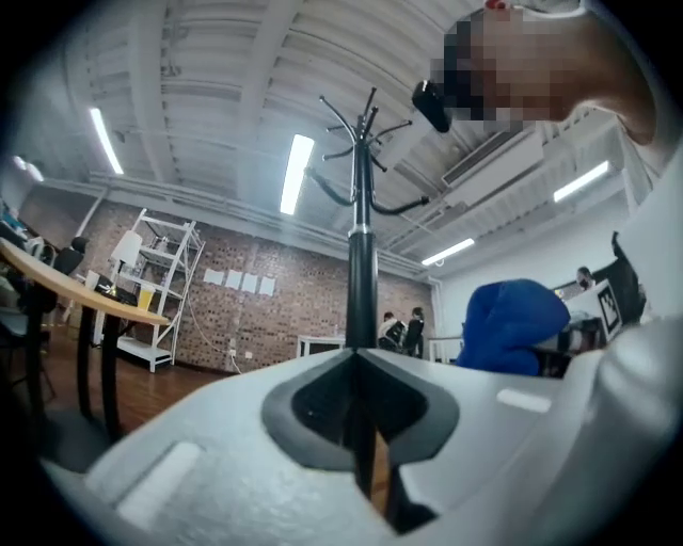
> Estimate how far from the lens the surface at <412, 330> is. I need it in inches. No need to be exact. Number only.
81
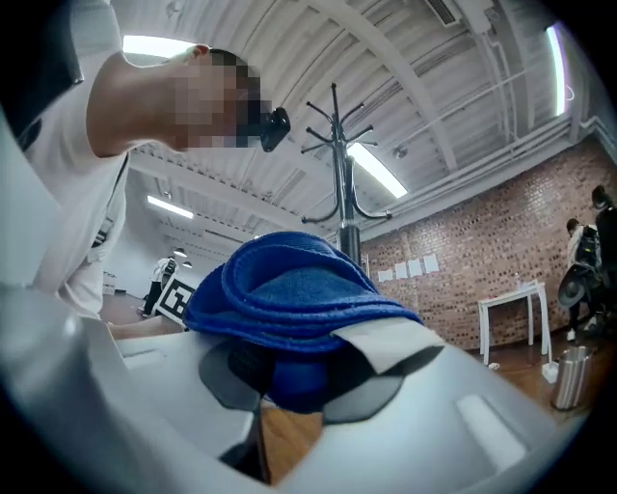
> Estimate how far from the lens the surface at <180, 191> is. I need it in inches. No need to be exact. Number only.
108
